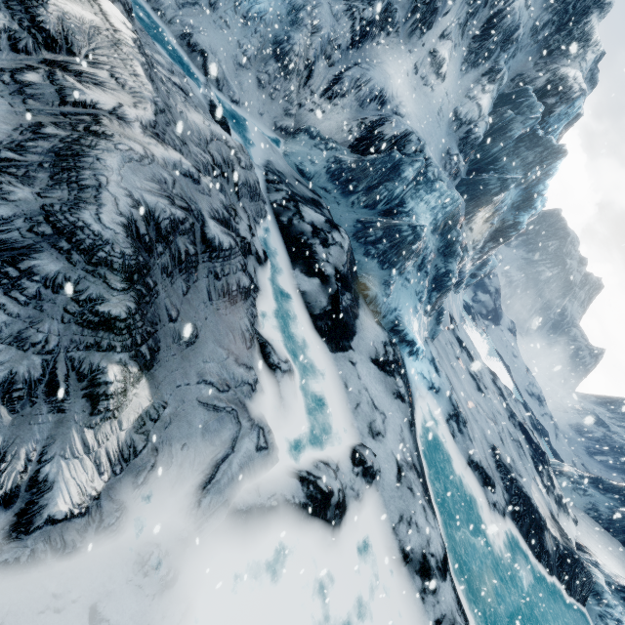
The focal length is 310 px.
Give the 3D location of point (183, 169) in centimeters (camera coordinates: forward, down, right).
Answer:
(548, -251, -227)

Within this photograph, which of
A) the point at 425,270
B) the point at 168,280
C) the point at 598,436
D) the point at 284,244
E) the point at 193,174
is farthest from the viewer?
the point at 598,436

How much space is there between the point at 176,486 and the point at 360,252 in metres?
11.7

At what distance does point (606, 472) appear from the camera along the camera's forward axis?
59.3 m

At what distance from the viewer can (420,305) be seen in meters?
16.5

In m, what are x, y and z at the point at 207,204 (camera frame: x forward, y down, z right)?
(5.95, -2.06, -2.00)

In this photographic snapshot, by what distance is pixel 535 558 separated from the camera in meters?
15.5

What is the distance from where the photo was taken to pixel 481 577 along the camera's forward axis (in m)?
10.7

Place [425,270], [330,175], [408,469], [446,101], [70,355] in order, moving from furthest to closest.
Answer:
[446,101] > [425,270] > [330,175] > [408,469] > [70,355]

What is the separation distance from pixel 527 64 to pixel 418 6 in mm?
16365

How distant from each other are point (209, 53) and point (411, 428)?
14869mm

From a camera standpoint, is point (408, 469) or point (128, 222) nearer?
point (128, 222)

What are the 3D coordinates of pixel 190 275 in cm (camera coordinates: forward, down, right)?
(530, -62, -206)

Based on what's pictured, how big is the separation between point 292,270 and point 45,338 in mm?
7032

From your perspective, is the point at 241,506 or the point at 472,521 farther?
the point at 472,521

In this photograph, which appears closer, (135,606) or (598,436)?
(135,606)

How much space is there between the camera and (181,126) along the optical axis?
697cm

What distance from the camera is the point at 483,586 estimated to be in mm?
10547

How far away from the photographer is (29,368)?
315 cm

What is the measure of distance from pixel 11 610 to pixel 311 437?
5.15 metres

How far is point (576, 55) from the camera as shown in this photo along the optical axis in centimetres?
2908

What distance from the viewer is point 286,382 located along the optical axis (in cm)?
713

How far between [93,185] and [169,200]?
1.16 m
